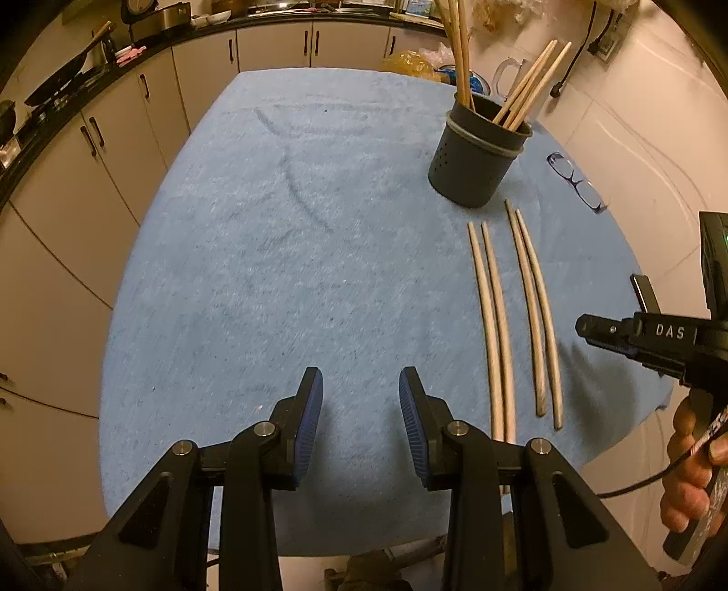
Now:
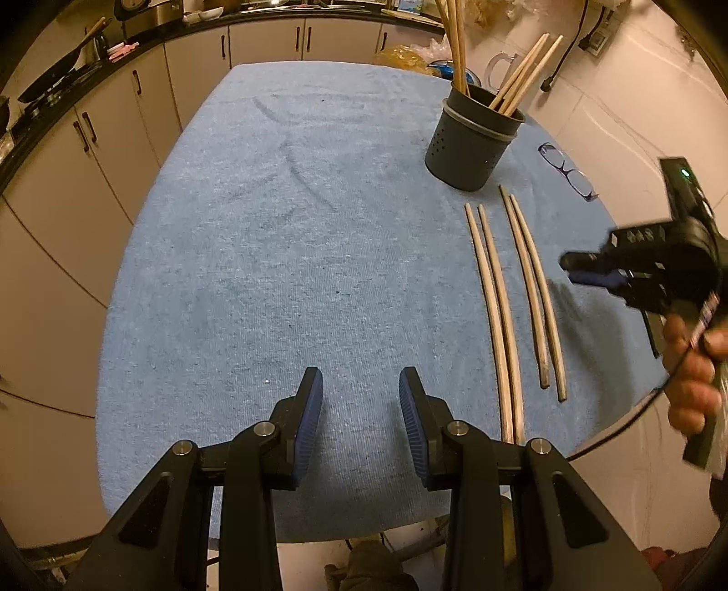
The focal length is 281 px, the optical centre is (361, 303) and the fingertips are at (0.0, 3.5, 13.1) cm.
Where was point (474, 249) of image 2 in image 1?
[475, 271]
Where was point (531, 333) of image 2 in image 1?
[530, 360]
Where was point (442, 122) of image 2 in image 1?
[445, 136]
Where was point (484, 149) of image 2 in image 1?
[488, 165]
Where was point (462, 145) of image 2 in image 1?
[466, 160]
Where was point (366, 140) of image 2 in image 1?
[367, 154]
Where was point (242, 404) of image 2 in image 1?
[237, 427]
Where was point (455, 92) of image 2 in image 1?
[459, 105]
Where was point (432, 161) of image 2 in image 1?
[434, 176]
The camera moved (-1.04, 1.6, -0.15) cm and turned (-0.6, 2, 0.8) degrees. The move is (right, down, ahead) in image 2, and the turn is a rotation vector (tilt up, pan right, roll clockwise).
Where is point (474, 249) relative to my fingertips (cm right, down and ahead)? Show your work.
In image 1: (475, 271)
Lens distortion: too large to triangulate
Depth by eye ≈ 22.4 cm
Right of the camera ≈ 9.7 cm
Down from the camera ≈ -4.6 cm
Offset = (right, down, depth) - fingertips = (9.7, -4.6, 22.4) - (0.0, 3.5, 13.1) = (9.7, -8.1, 9.3) cm
Between the fingers? no
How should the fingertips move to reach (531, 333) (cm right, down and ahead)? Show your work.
In image 1: (530, 360)
Lens distortion: too large to triangulate
Depth by eye ≈ 19.5 cm
Right of the camera ≈ 13.7 cm
Down from the camera ≈ 2.5 cm
Offset = (right, down, depth) - fingertips = (13.7, 2.5, 19.5) - (0.0, 3.5, 13.1) = (13.7, -1.0, 6.4) cm
Between the fingers? no
